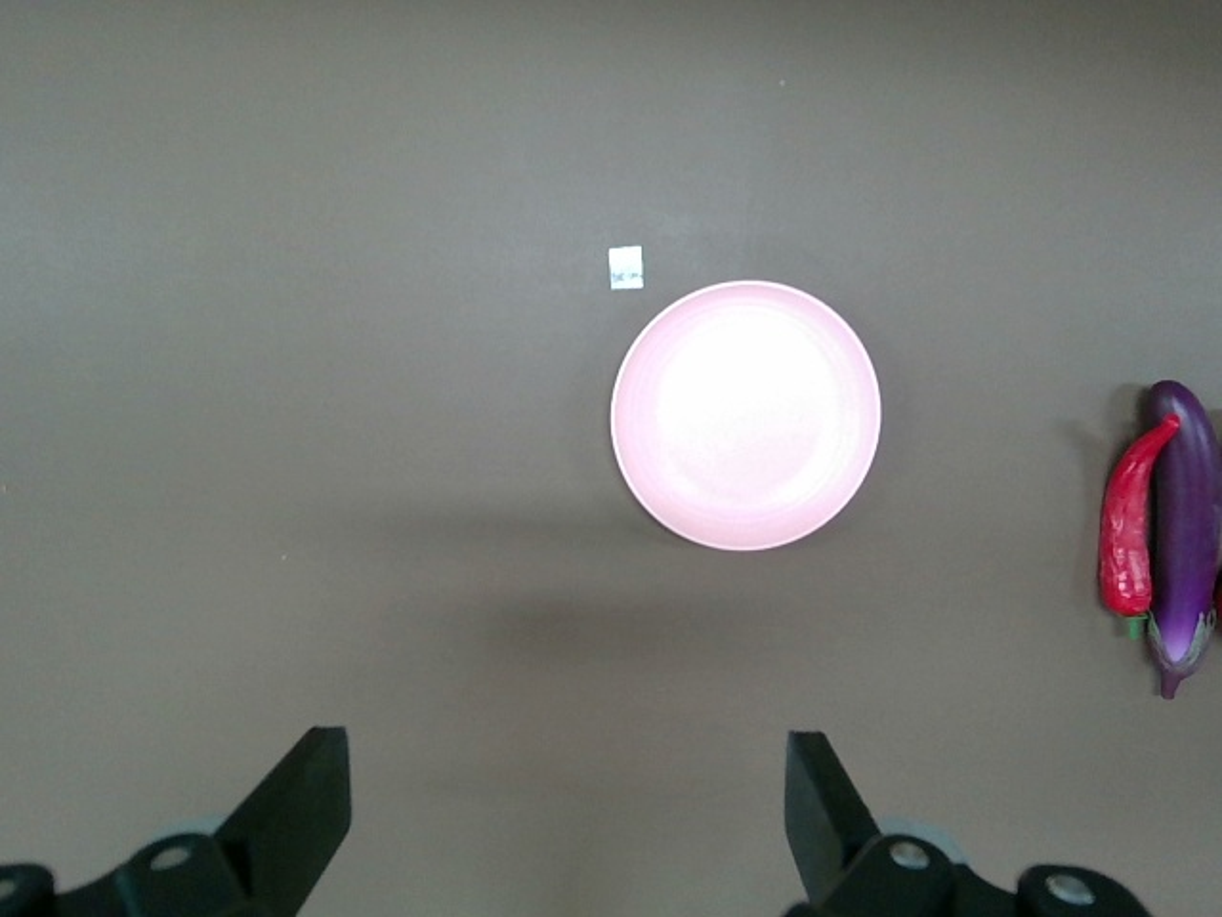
<question>What is the true 3D distance from the eggplant at [1190, 463] to the pink plate at [745, 402]? Measure in inches. No need to be exact.</question>
<answer>13 inches.</answer>
<question>is the pink plate at [745, 402] thinner than 10 inches across</question>
<answer>Yep.</answer>
